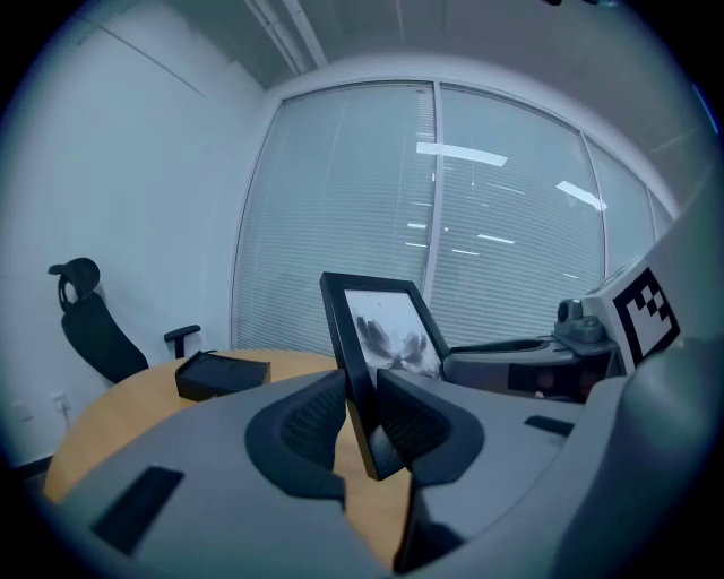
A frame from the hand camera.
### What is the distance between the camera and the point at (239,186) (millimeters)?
It's 885 mm away.

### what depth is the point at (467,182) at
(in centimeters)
About 67.3 cm from the camera.

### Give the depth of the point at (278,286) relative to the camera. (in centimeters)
Looks like 89.6 cm.

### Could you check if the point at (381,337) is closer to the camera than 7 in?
yes

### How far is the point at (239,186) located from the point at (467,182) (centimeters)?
It comes to 135.3 cm.

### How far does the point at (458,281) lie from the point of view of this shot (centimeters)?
71.1 cm.

